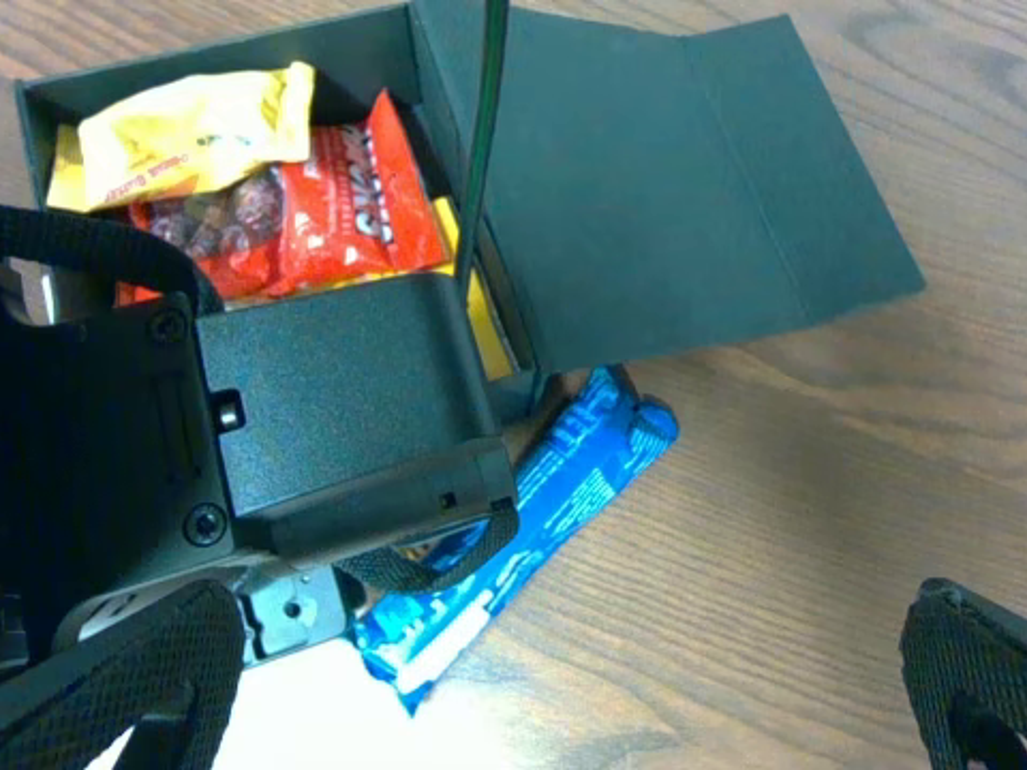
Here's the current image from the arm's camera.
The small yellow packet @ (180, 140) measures 5.4 centimetres across.
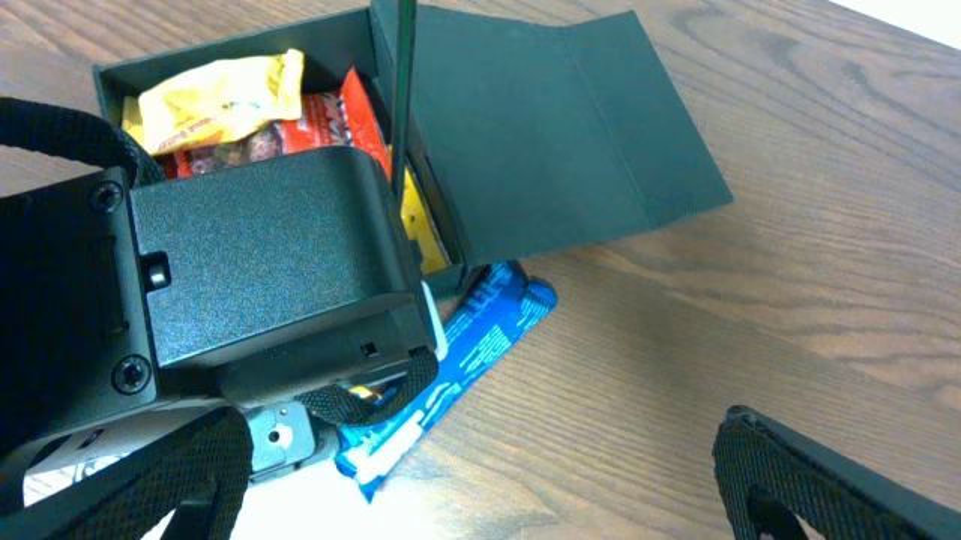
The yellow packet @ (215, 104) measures 5.1 centimetres across.
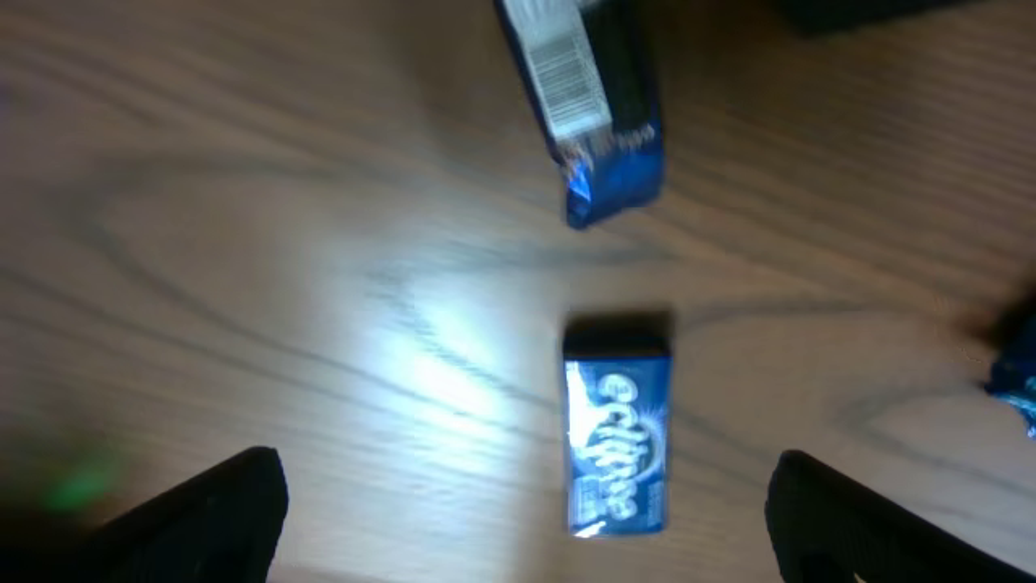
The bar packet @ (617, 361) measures 3.7 centimetres across.
